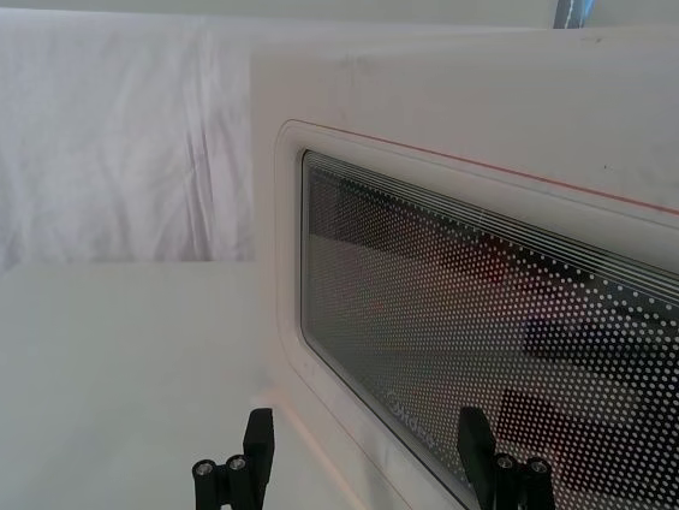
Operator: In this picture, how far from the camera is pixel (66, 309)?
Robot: 0.504 m.
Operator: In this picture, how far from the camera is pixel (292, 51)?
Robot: 0.252 m.
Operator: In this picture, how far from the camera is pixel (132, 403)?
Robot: 0.372 m.
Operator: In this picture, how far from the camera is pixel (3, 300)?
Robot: 0.519 m.
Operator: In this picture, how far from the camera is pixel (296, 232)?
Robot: 0.289 m.
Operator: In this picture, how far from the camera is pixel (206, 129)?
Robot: 0.639 m.
